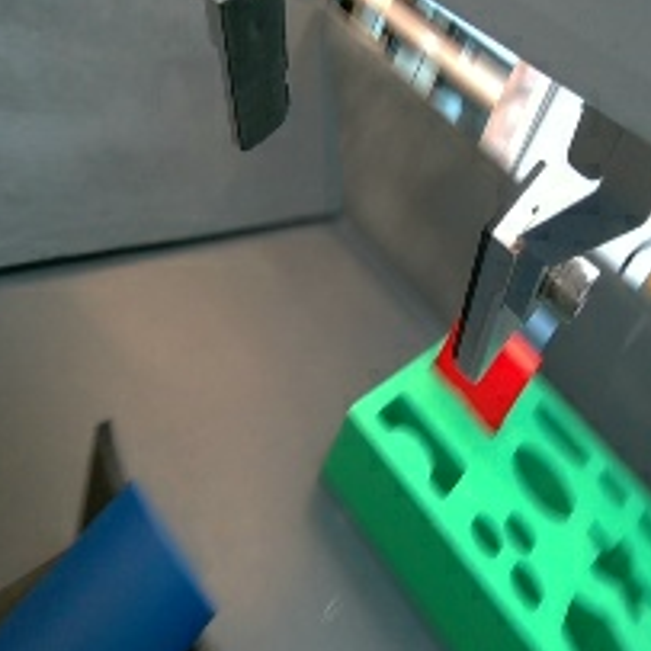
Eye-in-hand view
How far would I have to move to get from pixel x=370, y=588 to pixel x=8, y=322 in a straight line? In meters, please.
approx. 0.266m
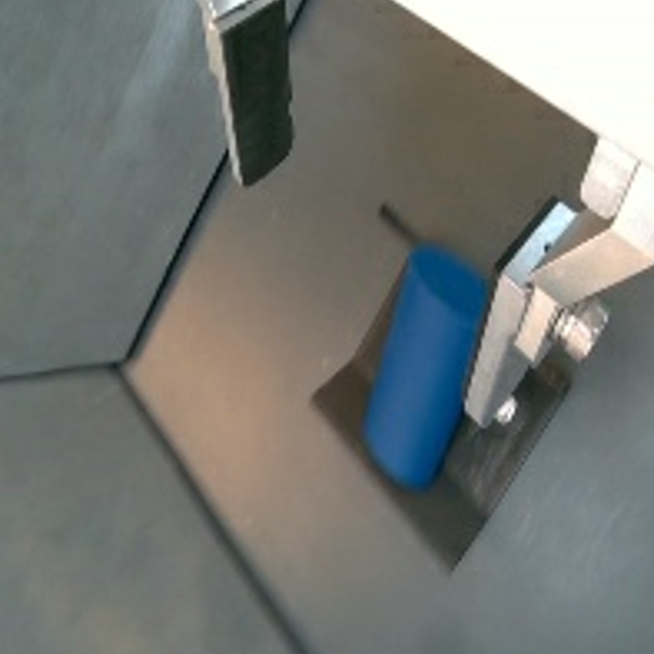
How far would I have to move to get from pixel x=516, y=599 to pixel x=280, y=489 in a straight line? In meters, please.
approx. 0.173m
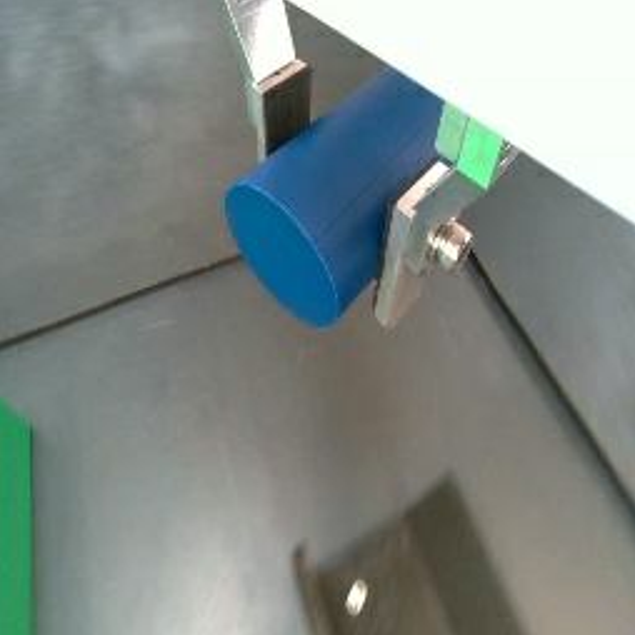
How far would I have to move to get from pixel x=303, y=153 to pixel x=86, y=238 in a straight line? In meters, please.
approx. 0.265m
